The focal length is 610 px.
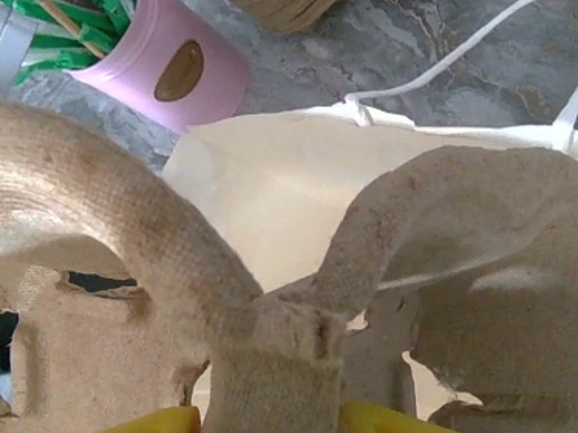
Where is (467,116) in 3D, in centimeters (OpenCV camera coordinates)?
(13.7, -7.7, 46.8)

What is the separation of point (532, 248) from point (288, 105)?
44.1cm

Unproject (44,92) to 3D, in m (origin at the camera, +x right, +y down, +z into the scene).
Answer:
(-0.300, -0.152, 0.721)

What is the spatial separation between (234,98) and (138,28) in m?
0.138

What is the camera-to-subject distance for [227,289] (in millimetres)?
67

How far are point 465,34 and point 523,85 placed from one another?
0.213 ft

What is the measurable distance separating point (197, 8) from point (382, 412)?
0.608 metres

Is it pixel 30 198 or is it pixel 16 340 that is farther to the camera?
pixel 16 340

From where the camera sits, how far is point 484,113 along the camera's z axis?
1.519 ft

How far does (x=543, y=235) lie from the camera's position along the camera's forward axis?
0.122 metres

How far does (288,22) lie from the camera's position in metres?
0.501

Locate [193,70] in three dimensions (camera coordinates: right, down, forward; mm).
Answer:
(-81, -124, 508)

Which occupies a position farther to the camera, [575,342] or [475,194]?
[575,342]

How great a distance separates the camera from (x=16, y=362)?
12.2 cm

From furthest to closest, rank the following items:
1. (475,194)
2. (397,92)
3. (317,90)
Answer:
(317,90) → (397,92) → (475,194)

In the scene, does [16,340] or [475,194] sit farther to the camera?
[16,340]

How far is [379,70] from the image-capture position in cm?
51.3

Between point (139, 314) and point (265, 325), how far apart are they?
4.9cm

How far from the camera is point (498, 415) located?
0.127 metres

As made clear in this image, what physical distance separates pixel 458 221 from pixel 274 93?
1.565ft

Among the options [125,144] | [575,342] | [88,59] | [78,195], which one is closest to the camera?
[78,195]

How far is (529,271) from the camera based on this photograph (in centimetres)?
12.4

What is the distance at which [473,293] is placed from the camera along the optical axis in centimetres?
13.1
